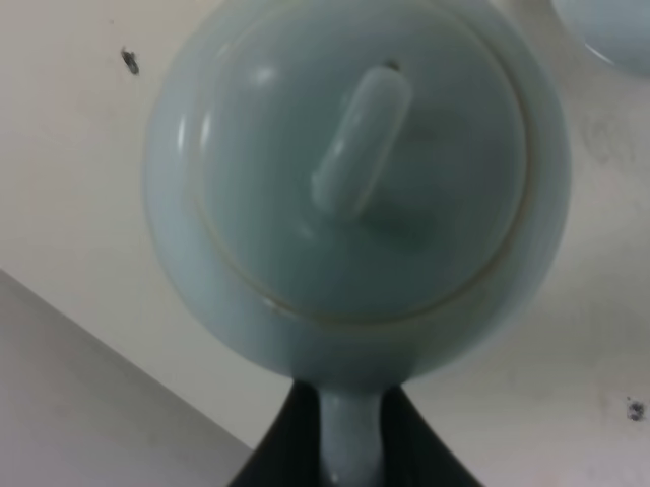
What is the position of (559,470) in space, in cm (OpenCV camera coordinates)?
(10.2, 10.0, 27.9)

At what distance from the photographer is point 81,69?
0.284 metres

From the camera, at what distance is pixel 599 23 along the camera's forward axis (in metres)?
0.176

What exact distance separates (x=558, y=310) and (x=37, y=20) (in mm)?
257

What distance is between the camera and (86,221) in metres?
0.347

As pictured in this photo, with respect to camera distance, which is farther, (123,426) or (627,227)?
(123,426)

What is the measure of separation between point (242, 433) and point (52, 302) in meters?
0.155

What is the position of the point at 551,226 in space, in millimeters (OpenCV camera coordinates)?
(75, -7, 209)

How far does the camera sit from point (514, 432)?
0.279 m

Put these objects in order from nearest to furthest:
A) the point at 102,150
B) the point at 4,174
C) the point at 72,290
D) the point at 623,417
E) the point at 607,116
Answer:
the point at 607,116
the point at 623,417
the point at 102,150
the point at 4,174
the point at 72,290

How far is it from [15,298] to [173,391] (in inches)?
5.33

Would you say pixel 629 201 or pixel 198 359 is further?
pixel 198 359

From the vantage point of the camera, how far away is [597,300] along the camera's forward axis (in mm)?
224

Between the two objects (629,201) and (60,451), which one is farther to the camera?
(60,451)

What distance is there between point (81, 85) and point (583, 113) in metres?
0.220

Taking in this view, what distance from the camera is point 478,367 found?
0.879 ft

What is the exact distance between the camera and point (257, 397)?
0.362m

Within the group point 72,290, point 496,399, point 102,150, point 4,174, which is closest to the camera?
point 496,399

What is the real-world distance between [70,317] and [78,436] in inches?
3.07

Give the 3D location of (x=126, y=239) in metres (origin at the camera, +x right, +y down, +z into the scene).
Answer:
(-0.112, -0.004, 0.339)

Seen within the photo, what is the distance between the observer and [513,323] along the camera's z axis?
24.6 centimetres

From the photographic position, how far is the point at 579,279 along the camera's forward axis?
223mm
